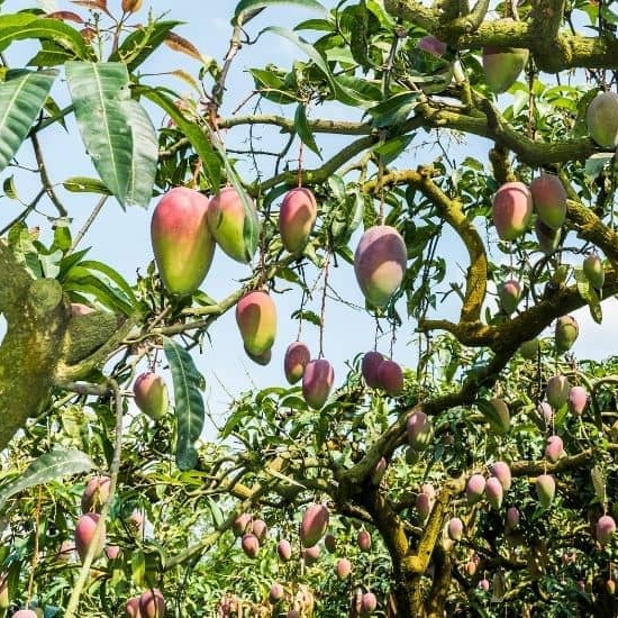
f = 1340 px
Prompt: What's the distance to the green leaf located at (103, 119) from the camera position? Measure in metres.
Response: The distance between the lens and the green leaf located at (103, 119) is 1.060 metres.

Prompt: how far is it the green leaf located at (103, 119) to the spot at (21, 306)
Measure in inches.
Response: The 3D distance between the green leaf located at (103, 119) and the spot at (21, 306) comes to 17.4 inches.

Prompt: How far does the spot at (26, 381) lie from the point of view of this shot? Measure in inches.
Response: Along the camera's viewing axis, the spot at (26, 381) is 56.2 inches out.

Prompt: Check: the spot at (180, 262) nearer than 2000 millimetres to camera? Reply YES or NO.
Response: YES

